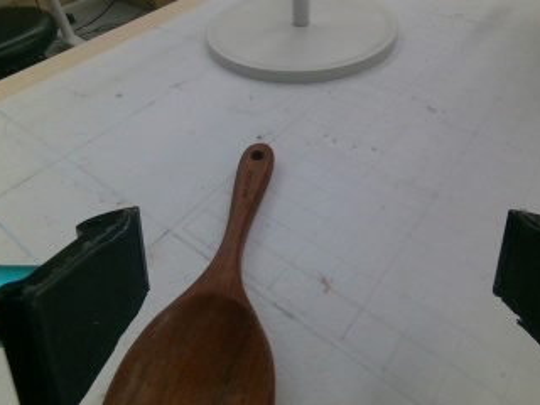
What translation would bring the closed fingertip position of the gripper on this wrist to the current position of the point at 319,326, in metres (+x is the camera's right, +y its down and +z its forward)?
(0.012, 0.056, 0.072)

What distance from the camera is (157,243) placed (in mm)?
228

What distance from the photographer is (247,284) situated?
8.07 inches

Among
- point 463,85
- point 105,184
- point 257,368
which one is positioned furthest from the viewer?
point 463,85

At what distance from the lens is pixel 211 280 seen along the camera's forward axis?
191 millimetres

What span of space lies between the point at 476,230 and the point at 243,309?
0.147 metres

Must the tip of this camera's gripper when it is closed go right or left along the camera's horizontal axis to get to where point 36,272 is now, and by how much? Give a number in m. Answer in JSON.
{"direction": "left", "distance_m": 0.055}

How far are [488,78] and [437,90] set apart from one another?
0.054m

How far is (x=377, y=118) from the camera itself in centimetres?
29.8

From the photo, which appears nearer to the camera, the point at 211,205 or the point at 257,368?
the point at 257,368

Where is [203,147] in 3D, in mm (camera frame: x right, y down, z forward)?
(-52, -43, 288)

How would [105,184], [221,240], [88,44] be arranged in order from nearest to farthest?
1. [221,240]
2. [105,184]
3. [88,44]

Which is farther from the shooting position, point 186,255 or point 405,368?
point 186,255

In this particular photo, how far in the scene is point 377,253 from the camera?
0.211 meters

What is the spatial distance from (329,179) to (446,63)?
0.202 metres

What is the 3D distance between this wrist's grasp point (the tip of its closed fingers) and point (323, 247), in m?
0.107

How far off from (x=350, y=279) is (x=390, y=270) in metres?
0.024

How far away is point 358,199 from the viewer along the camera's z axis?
0.240 metres

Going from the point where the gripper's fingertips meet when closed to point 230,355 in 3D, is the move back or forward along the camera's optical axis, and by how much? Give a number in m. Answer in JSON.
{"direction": "forward", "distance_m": 0.053}

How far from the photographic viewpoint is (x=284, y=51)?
1.205 ft

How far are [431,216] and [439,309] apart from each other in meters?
0.063

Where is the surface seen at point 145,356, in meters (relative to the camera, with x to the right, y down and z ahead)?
(-0.055, 0.069, 0.165)

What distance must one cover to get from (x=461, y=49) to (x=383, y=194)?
229mm

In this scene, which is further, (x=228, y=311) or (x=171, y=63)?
(x=171, y=63)

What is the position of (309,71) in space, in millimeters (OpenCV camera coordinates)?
(37, -121, 337)

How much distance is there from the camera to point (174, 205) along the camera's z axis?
0.250m

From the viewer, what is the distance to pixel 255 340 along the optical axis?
17.0cm
